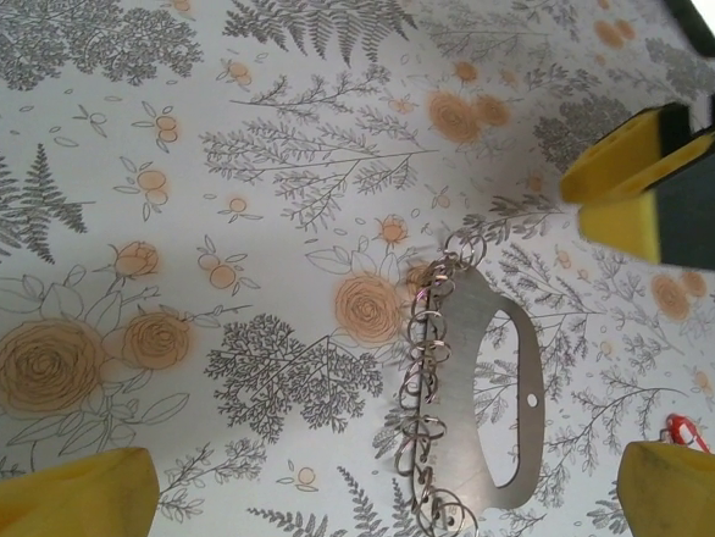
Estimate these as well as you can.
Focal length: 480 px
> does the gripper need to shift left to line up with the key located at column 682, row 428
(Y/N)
N
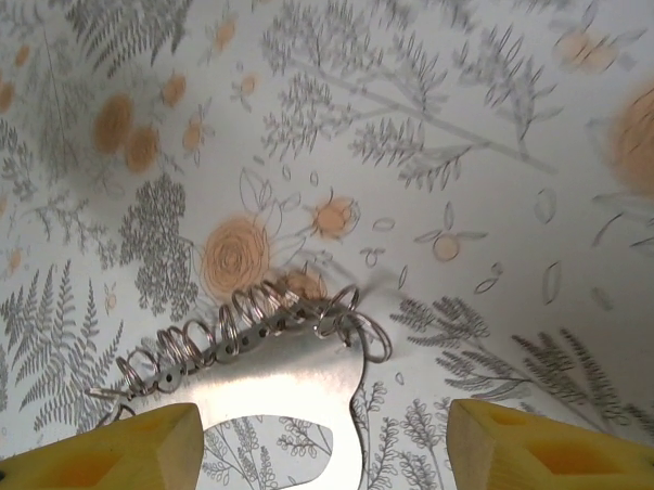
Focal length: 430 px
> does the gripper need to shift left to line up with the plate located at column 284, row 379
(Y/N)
Y
